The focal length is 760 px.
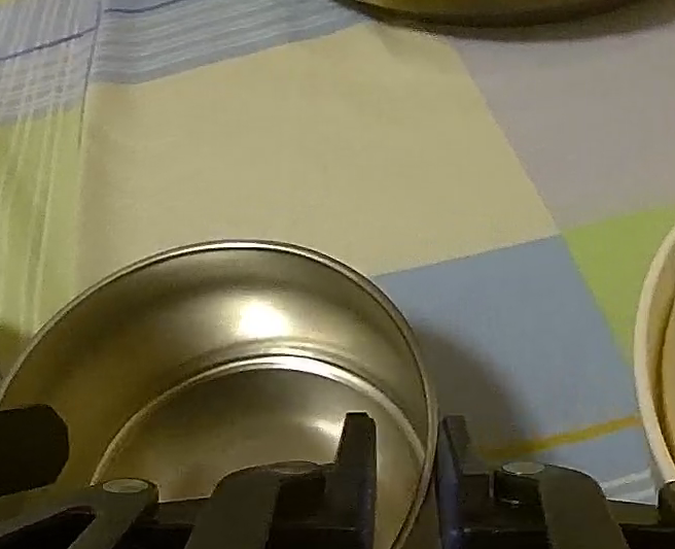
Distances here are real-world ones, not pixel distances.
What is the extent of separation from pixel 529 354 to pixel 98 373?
12.1cm

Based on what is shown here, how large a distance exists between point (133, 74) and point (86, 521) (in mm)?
309

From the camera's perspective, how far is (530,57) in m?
0.309

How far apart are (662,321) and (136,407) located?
13.4cm

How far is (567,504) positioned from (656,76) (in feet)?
0.818

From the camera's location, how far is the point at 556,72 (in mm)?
299

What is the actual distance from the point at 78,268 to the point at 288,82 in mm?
121

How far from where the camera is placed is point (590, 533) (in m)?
0.077

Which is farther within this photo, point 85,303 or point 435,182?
point 435,182

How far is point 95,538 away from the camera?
0.079 m

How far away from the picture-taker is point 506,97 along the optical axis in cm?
29.4

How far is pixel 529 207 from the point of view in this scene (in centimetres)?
25.6

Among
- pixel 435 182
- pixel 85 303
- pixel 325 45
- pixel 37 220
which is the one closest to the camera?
pixel 85 303

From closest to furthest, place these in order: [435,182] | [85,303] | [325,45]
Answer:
[85,303], [435,182], [325,45]

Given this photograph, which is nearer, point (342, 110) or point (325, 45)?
point (342, 110)

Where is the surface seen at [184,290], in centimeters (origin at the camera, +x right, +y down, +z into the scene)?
(-4.0, 0.4, 19.9)

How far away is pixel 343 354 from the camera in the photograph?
196 millimetres

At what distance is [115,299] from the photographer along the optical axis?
0.195 metres

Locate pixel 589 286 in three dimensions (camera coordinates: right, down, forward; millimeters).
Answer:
(78, 4, 231)

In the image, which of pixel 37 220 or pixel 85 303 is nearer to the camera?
pixel 85 303

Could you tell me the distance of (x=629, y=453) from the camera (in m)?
0.193

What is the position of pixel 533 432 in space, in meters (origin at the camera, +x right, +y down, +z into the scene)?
(0.053, 0.043, 0.203)
